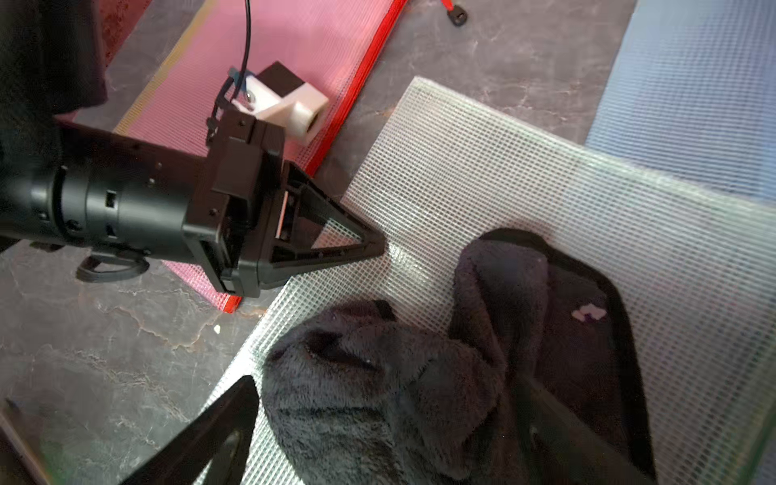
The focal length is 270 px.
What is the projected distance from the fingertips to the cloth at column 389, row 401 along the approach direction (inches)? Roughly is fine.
1 in along the approach axis.
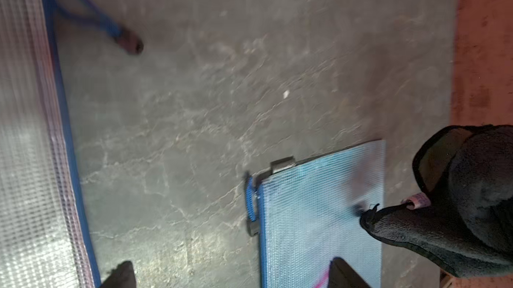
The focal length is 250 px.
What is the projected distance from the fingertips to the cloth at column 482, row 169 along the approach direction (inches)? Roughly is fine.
5 in along the approach axis.
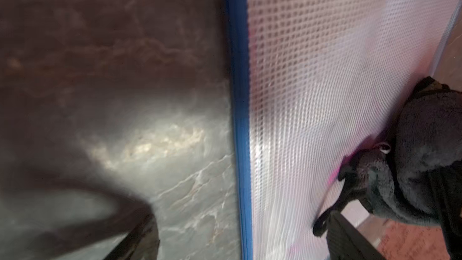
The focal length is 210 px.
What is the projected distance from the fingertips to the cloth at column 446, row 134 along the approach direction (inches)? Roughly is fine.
3 in along the approach axis.
